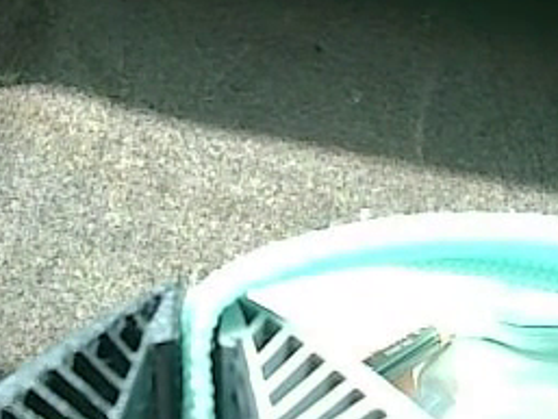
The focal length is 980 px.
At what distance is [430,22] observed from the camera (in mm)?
322

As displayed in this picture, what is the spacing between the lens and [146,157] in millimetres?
307

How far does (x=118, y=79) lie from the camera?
12.24 inches

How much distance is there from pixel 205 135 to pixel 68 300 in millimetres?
66

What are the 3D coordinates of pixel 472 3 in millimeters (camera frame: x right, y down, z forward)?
(64, -68, 324)

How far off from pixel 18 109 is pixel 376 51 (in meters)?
0.12

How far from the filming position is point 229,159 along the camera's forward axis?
0.31 meters

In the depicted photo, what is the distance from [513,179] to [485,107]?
2.5 centimetres

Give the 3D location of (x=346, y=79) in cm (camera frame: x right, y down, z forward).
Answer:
(2.2, -4.2, 31.5)

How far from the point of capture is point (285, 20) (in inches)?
12.59

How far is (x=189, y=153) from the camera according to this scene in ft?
1.01

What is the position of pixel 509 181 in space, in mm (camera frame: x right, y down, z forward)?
(72, -9, 307)

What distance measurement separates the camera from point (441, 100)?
314 mm

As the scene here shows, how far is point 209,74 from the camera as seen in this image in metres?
0.31

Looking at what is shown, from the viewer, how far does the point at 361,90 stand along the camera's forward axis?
314 mm
